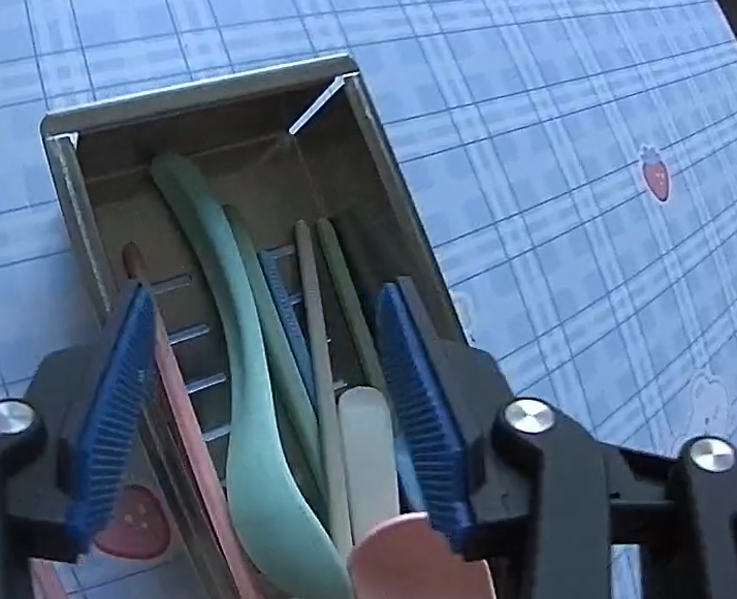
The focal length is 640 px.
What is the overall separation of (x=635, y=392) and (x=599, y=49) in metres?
0.18

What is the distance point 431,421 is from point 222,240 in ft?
0.36

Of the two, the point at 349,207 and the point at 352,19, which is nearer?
the point at 349,207

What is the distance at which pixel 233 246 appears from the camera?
183 mm

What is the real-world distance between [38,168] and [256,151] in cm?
7.3

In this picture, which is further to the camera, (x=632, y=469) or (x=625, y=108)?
(x=625, y=108)

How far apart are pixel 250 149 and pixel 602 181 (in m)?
0.18

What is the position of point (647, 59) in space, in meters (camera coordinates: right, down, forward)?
(0.173, -0.132, 0.338)

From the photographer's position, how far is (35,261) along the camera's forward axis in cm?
17.0

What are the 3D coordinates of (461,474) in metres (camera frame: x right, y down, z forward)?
(0.012, 0.023, 0.080)

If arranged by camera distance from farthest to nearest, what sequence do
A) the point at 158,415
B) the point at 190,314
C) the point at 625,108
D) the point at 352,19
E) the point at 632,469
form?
the point at 625,108 > the point at 352,19 > the point at 190,314 > the point at 158,415 > the point at 632,469

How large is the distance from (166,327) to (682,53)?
363 millimetres

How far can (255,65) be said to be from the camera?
0.21 meters

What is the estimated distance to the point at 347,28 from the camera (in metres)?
0.24

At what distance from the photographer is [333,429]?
0.20m

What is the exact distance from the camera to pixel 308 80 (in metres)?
0.18

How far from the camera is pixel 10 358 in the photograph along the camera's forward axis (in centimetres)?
16.3

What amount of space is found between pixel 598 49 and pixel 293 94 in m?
0.21

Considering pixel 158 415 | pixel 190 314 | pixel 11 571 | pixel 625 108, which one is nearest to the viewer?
pixel 11 571

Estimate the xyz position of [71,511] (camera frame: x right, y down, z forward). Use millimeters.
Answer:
(-34, 28, 69)

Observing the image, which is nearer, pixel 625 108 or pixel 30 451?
pixel 30 451

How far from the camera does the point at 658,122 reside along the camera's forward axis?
32.9cm

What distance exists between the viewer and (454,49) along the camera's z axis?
0.859 feet
